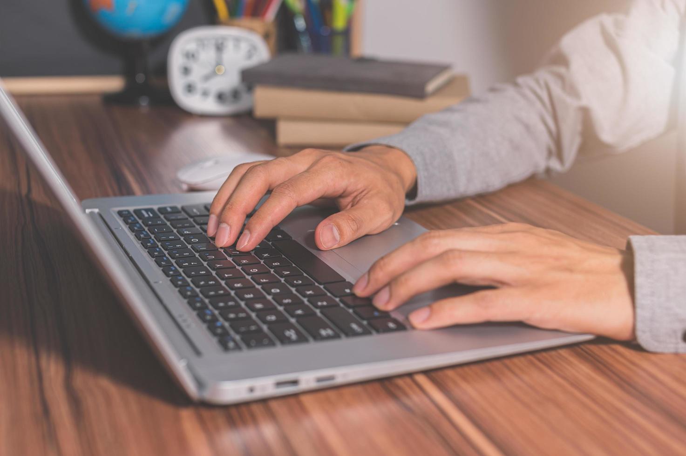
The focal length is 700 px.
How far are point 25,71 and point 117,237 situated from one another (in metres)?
1.06

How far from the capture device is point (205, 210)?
0.75 meters

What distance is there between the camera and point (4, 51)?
149 cm

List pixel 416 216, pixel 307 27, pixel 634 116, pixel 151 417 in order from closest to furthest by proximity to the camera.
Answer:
pixel 151 417
pixel 416 216
pixel 634 116
pixel 307 27

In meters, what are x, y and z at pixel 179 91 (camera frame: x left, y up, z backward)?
(0.32, 0.27, -1.37)

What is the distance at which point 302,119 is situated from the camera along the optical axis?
1136 mm

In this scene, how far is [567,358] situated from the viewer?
0.52m

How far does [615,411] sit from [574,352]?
77 mm

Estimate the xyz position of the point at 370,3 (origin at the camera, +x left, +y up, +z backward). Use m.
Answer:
(-0.08, 0.62, -1.93)

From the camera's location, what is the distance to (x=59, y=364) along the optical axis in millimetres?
475

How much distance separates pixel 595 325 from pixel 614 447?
126 millimetres

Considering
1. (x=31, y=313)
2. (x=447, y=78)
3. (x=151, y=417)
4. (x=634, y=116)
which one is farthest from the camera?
(x=447, y=78)

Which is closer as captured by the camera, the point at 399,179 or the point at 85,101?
the point at 399,179

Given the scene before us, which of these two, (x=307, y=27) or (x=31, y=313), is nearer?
(x=31, y=313)

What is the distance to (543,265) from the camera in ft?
1.81

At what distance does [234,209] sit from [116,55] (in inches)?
41.5

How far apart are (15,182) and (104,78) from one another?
2.32 ft

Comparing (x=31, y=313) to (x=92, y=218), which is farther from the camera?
(x=92, y=218)

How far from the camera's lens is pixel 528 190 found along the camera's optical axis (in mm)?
957

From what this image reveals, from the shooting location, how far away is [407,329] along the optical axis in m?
0.50

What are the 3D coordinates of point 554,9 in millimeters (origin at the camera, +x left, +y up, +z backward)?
(-508, 524, -1676)

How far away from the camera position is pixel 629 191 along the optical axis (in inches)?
63.4

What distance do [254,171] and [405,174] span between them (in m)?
0.21
